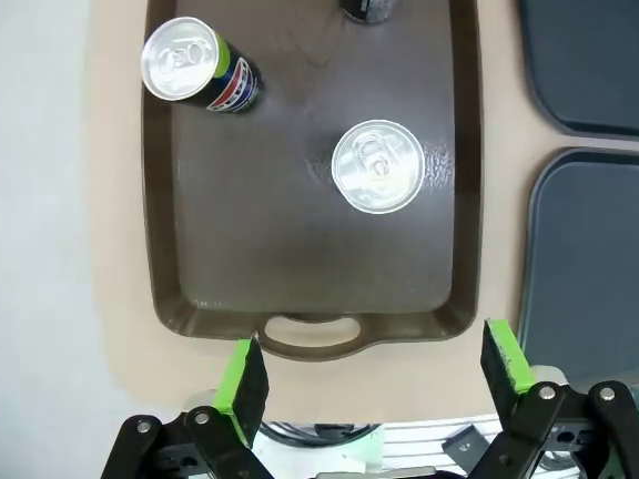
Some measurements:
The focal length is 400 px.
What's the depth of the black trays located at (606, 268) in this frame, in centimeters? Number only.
35.1
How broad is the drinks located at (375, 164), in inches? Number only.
2.0
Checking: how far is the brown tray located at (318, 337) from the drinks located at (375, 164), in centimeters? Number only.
19.5
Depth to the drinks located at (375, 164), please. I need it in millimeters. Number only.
215
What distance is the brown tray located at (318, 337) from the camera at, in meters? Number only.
0.352
